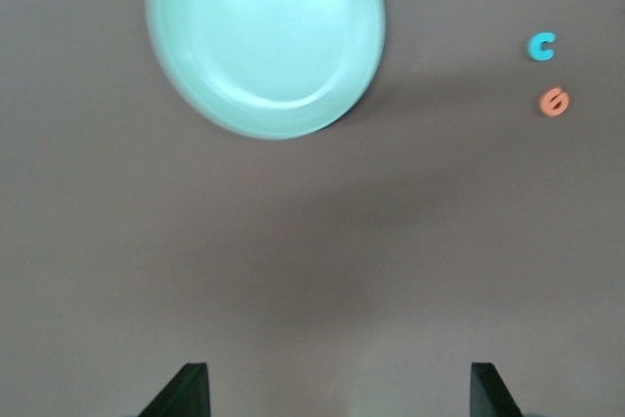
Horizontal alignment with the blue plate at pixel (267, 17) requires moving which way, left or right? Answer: left
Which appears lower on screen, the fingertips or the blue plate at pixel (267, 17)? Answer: the fingertips
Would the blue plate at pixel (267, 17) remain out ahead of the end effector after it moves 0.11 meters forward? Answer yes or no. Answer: yes
